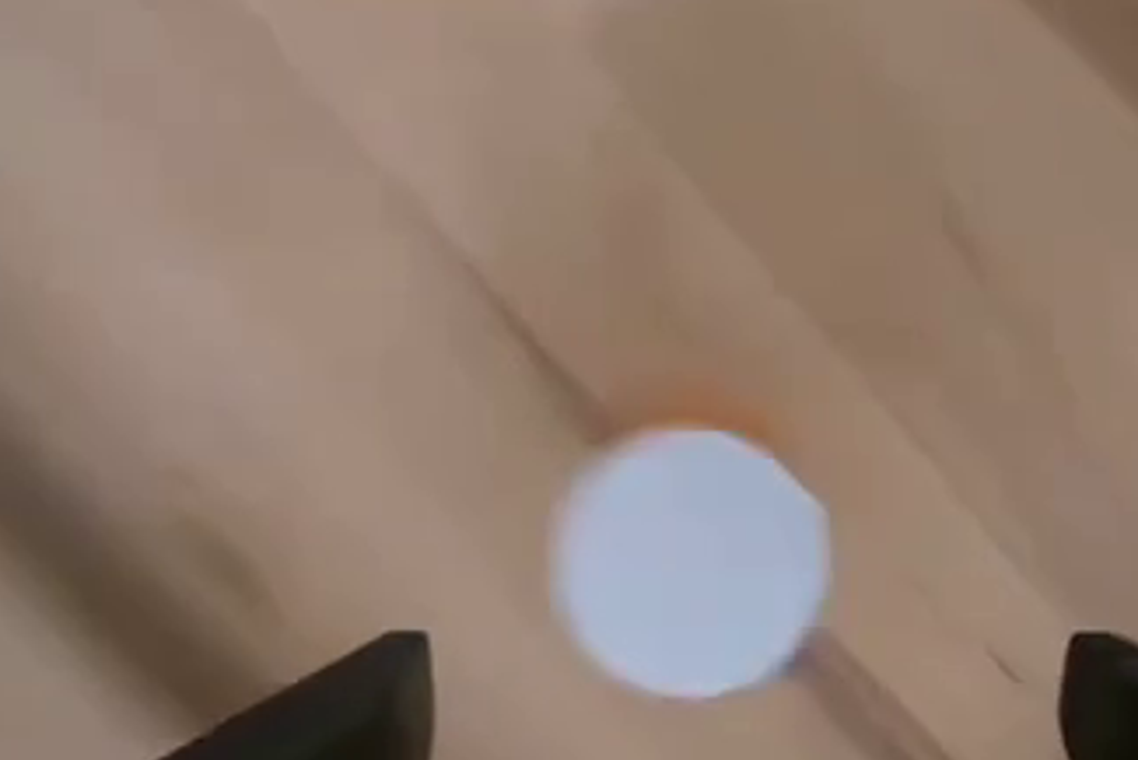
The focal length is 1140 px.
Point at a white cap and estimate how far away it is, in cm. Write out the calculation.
Position in the image: (688, 527)
Endpoints: (554, 562), (828, 562)
Size in pixels = 828 - 554 = 274 px
True size ≈ 4.5 cm
Distance from the camera = focal length · true size / size in pixels = 1140 · 4.5 / 274 = 18.7 cm
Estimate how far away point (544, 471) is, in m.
0.248
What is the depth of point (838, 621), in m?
0.255
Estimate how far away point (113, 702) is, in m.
0.223
